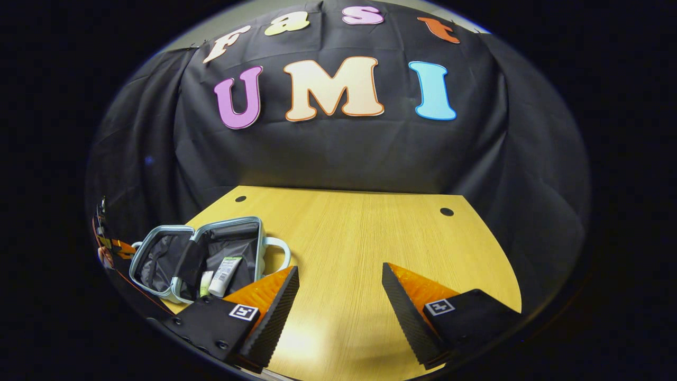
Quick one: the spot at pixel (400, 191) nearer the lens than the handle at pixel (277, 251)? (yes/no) no
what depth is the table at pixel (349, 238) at 0.462 meters
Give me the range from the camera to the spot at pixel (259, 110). 0.560 meters
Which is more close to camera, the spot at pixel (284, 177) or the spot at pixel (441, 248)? the spot at pixel (441, 248)
